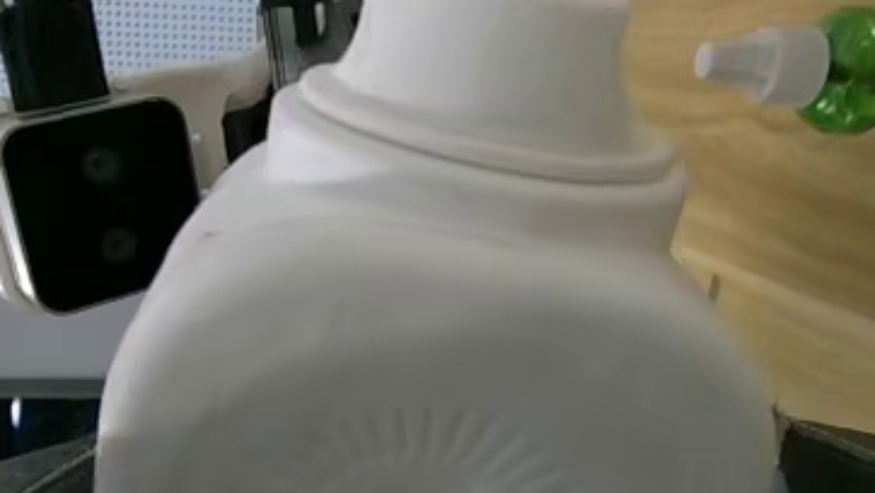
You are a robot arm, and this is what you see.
1. Hooking the green liquid bottle at x=859, y=71 and towing it leftward across the picture would take it which way, away from the centre or toward the centre? Return JSON.
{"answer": "toward the centre"}
2. Ignoring the half of the frame that the green liquid bottle at x=859, y=71 is in, which half remains to look at, left or right? Return JSON.
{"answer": "left"}
